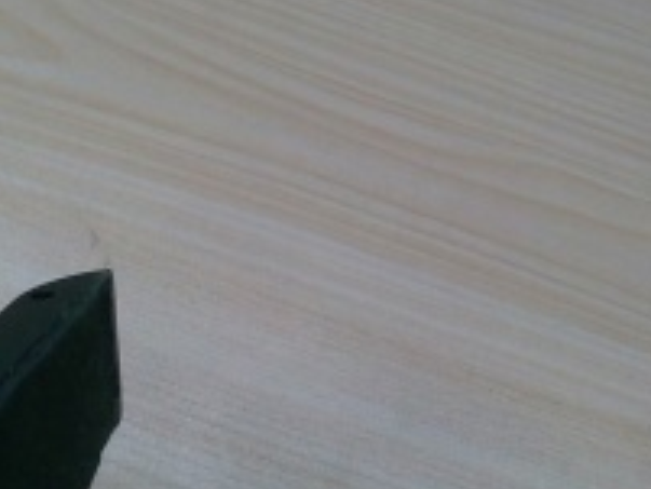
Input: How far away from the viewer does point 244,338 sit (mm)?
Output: 161
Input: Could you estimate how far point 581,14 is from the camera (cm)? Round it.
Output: 29
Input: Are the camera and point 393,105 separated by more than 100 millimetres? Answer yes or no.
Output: yes
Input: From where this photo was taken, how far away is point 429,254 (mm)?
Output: 190
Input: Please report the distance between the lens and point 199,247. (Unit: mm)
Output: 173
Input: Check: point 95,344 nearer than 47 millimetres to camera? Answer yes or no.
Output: no
